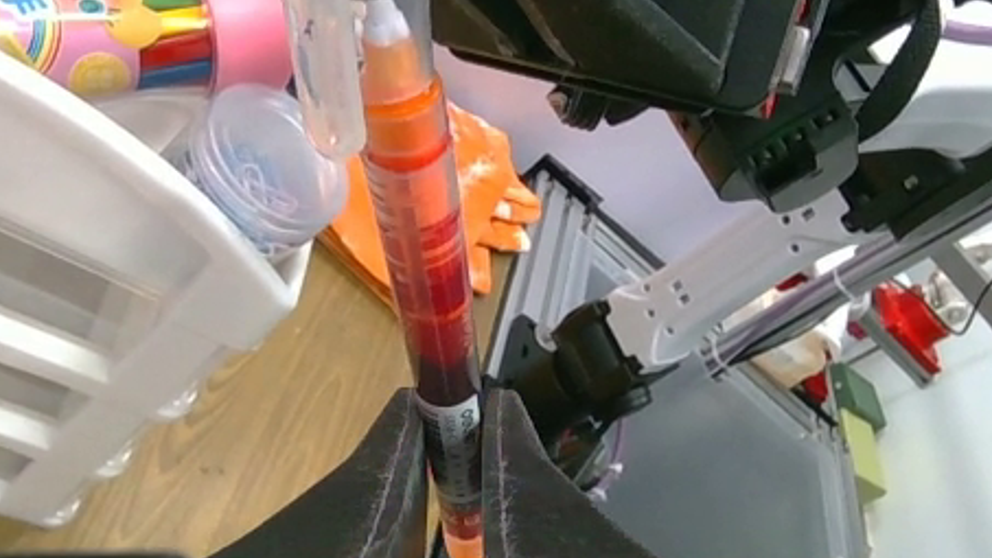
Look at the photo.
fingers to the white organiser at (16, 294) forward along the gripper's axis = 12 cm
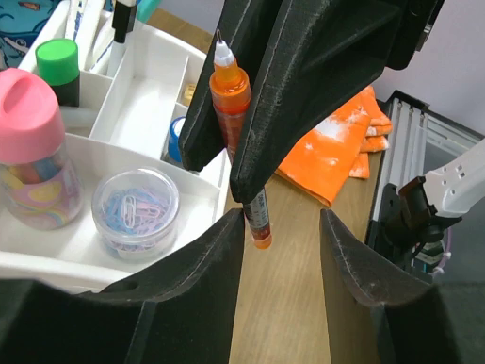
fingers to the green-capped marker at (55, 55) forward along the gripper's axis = 13 cm
